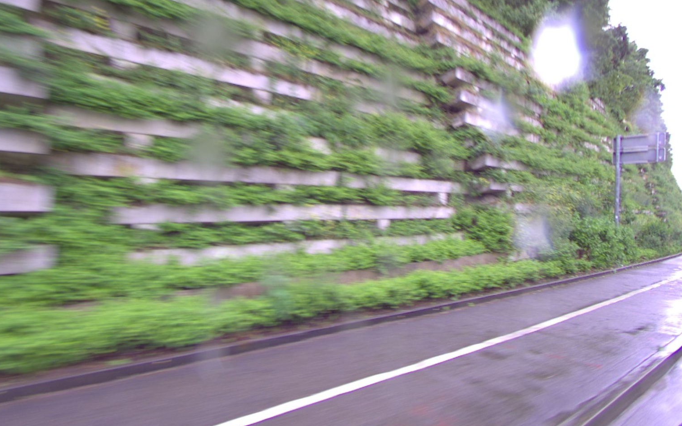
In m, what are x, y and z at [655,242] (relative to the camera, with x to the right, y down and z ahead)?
(14.55, 1.31, 21.53)

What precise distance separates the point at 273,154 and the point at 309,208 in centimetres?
127

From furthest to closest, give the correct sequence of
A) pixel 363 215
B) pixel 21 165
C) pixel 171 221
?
1. pixel 363 215
2. pixel 171 221
3. pixel 21 165

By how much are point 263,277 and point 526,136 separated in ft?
37.3

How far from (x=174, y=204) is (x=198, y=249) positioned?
26.9 inches

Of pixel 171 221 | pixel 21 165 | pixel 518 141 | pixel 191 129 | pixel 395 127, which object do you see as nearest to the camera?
pixel 21 165

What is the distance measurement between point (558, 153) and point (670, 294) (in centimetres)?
772

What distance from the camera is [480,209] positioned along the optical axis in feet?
38.1

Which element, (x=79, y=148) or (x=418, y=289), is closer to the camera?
(x=79, y=148)

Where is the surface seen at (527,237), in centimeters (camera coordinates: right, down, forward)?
(468, 60, 1149)

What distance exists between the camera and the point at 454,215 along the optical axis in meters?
10.7

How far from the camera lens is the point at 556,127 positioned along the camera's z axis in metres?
17.3

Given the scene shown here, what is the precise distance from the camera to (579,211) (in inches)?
541

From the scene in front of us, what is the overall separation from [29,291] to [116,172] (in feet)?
6.48

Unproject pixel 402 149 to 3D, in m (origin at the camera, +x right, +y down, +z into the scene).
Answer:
(1.34, -1.35, 9.94)

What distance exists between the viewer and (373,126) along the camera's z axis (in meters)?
9.43

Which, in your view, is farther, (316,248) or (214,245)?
(316,248)

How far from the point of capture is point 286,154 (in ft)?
24.0

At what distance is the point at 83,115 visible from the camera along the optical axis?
5.44 meters

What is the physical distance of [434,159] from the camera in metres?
10.5

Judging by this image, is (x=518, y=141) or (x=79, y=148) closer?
(x=79, y=148)

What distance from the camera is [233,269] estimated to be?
18.5 ft

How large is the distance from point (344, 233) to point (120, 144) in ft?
12.8
